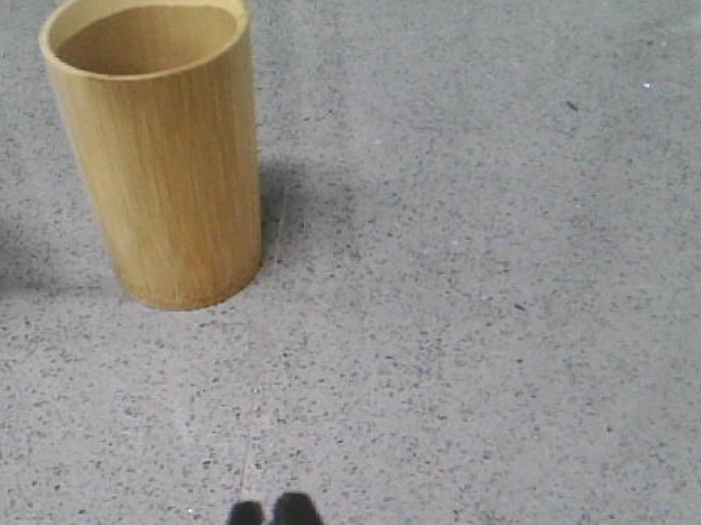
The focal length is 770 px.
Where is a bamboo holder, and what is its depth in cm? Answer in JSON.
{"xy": [106, 61], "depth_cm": 34.0}
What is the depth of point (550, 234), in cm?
40.5
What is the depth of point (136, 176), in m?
0.313
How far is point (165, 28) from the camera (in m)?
0.335
